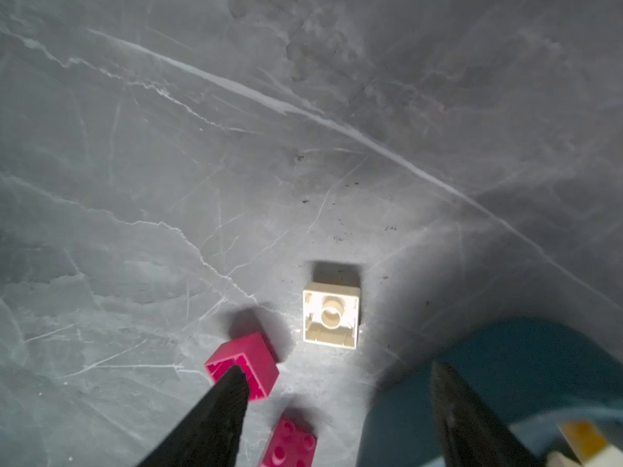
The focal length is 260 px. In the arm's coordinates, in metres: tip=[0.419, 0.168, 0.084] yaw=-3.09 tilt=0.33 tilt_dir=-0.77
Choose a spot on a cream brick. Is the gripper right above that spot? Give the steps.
Cream brick: pixel (331, 318)
Going straight down, the gripper lands at: (354, 302)
Offset right in the image ≈ -0.013 m
Offset up in the image ≈ -0.012 m
Image right, in the arm's axes = (cos(yaw), sin(yaw)) = (cos(-3.09), sin(-3.09)) = (-0.999, -0.052)
Image up, in the arm's axes = (-sin(yaw), cos(yaw)) = (0.052, -0.999)
Move = offset right * image right + offset up * image up = -0.013 * (-0.999, -0.052) + (-0.012) * (0.052, -0.999) = (0.012, 0.013) m
Target = tip + move = (0.419, 0.168) + (0.012, 0.013) = (0.431, 0.181) m
Distance to move = sqrt(0.012^2 + 0.013^2) = 0.018 m
Lined up (within 0.02 m)? 0.018 < 0.02, so yes
